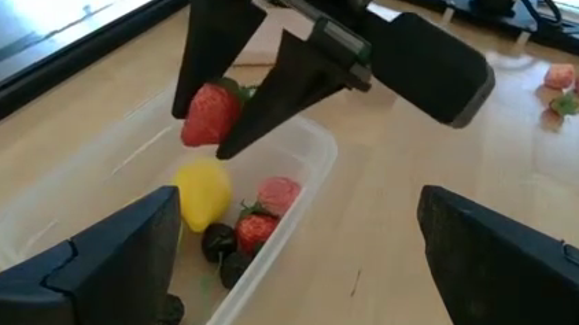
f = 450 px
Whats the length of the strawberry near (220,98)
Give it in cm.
3.8 cm
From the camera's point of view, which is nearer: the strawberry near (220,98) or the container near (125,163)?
the strawberry
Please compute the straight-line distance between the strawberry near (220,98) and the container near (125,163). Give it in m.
0.085 m
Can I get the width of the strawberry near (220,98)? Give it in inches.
1.0 in
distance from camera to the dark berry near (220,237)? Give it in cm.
28.6 cm
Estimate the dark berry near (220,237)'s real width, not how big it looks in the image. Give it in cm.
2.2 cm
